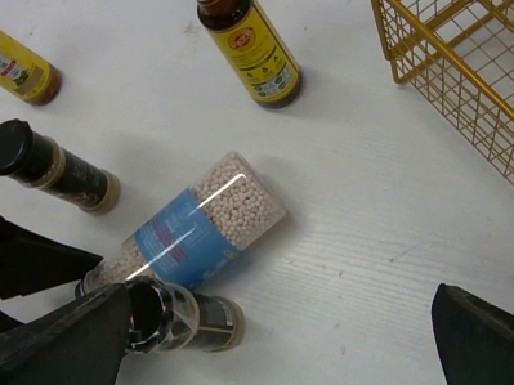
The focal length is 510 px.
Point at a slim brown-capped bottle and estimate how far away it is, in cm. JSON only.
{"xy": [240, 28], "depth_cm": 31.1}
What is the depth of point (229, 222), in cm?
33.0
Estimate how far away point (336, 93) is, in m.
0.38
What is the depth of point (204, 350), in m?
0.34
